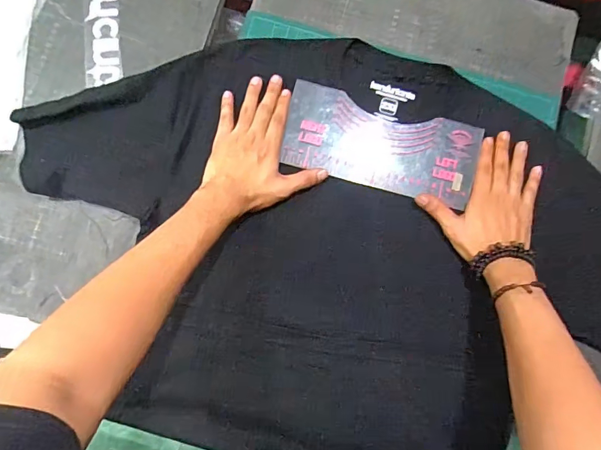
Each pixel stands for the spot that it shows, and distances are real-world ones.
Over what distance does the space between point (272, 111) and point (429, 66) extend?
0.22 m

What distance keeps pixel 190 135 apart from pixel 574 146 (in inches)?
20.81

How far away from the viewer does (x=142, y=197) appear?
21.74 inches

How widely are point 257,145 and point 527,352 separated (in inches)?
14.71

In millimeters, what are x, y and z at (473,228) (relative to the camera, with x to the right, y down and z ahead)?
(215, 4, 504)

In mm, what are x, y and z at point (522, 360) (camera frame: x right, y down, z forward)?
(210, 128, 381)

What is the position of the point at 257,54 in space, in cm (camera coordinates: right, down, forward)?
(-5.7, -23.1, 57.0)

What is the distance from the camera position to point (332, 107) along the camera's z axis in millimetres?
554

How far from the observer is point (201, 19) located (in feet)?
1.94

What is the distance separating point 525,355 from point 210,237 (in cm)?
33.5

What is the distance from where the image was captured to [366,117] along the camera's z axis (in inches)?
21.81

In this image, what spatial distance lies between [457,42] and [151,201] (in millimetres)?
472

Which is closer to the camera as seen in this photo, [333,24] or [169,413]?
[169,413]

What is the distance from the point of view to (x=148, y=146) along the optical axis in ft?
1.83

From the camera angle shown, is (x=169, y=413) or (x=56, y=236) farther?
(x=56, y=236)

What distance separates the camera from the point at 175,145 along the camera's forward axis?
0.56 meters

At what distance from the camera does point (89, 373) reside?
12.54 inches

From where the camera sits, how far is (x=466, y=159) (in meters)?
0.54

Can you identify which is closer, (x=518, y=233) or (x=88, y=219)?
(x=518, y=233)

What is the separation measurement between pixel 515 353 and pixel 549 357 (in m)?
0.04

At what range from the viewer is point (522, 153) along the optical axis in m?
0.54
